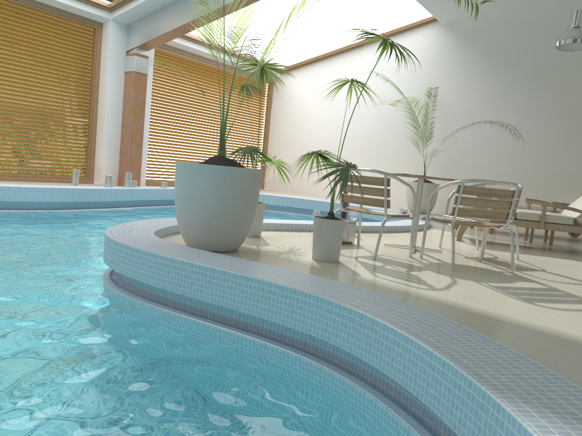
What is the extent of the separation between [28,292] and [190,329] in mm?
1172

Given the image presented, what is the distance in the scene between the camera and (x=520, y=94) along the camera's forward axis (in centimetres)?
1027

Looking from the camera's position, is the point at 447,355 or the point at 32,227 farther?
the point at 32,227

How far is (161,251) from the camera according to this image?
10.4 feet

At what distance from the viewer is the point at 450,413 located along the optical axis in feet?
5.48

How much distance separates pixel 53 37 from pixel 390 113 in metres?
7.22

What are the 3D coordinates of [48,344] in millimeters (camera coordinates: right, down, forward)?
(-1143, 596, 2376)

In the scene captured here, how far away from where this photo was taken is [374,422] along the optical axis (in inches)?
76.0

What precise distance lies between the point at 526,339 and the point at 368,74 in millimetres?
10678

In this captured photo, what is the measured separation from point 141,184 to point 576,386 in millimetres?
9633

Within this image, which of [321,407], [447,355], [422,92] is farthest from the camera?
[422,92]

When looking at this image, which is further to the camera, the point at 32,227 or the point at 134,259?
the point at 32,227

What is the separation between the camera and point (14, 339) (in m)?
2.40

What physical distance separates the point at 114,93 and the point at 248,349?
8.17m

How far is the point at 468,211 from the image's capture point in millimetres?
4064

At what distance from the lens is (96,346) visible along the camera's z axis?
7.91ft

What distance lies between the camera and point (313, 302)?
8.06 ft

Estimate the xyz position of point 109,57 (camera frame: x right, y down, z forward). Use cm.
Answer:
(-335, -296, 930)

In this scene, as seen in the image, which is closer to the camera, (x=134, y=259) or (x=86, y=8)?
(x=134, y=259)

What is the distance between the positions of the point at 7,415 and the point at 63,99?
28.1 feet

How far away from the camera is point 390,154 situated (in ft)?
39.0

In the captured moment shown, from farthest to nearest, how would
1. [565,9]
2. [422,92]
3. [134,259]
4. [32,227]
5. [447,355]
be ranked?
[422,92] > [565,9] > [32,227] > [134,259] > [447,355]

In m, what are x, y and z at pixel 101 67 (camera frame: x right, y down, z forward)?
(-3.54, -2.80, 9.40)
